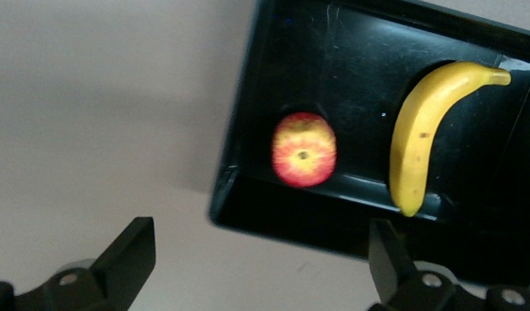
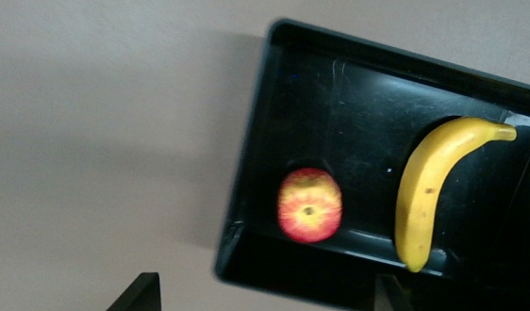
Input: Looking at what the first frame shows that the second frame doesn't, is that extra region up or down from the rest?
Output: down
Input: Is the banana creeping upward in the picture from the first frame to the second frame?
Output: no
